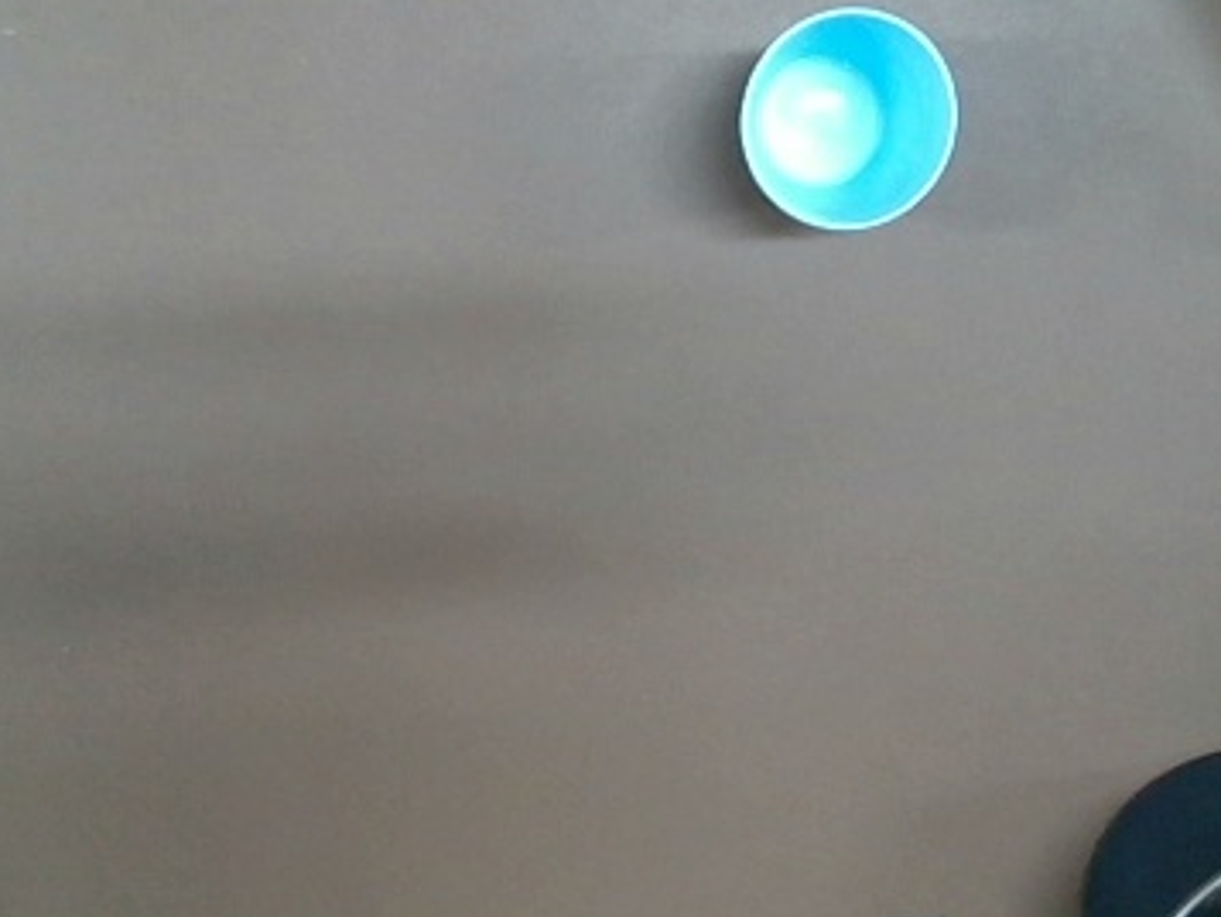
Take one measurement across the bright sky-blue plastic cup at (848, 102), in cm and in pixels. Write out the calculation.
Real span ≈ 8.1 cm
Endpoints: (848, 11), (848, 227)
Apparent span = 227 - 11 = 216 px
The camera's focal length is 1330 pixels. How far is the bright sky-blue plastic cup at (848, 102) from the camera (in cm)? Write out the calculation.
Depth = focal length × real span / apparent span = 1330 × 8.1 / 216 = 49.9 cm
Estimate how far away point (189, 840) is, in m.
0.641
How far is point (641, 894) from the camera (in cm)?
63.8
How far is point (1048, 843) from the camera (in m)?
0.623
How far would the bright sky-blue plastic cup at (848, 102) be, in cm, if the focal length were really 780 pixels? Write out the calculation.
Depth = focal length × real span / apparent span = 780 × 8.1 / 216 = 29.2 cm
